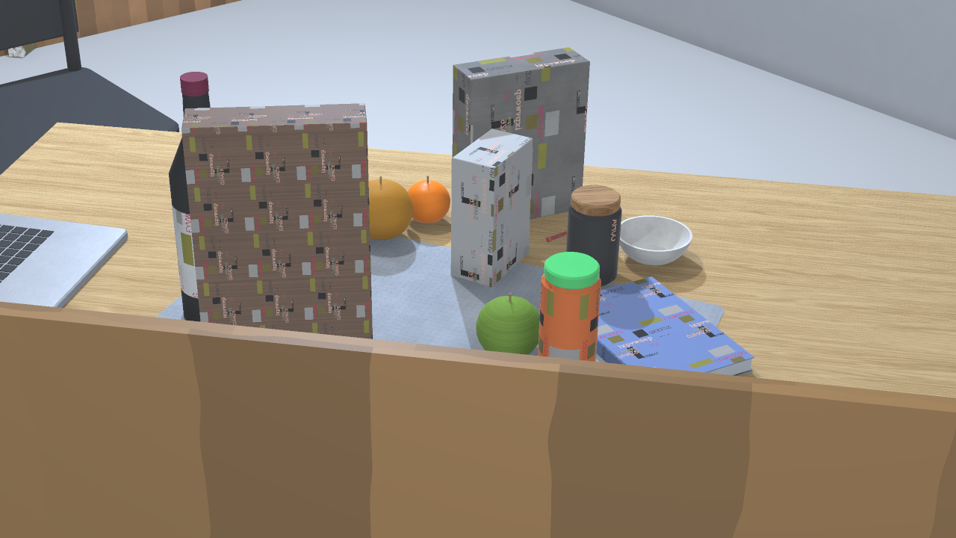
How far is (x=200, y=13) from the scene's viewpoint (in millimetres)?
4498

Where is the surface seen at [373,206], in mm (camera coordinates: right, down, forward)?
(-135, -80, 1747)

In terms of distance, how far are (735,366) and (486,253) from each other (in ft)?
1.12

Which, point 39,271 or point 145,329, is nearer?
point 145,329

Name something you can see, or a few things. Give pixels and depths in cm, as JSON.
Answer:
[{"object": "jar", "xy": [596, 227], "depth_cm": 164.7}, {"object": "bowl", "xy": [654, 239], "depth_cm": 179.0}]

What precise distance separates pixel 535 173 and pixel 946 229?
1.859ft

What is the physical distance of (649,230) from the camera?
5.882ft

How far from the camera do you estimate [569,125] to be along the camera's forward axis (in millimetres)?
1810

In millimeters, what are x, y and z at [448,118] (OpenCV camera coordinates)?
(-82, -418, 3768)

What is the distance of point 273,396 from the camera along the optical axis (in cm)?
112.5

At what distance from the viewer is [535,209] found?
1851mm

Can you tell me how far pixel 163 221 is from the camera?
1.83 metres

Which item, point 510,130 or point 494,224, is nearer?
point 494,224

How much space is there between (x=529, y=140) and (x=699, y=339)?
330 millimetres

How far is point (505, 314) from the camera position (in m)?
1.51

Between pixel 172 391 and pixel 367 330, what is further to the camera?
pixel 367 330

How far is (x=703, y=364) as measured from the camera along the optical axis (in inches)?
59.65

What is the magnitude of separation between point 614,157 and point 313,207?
2.22 m
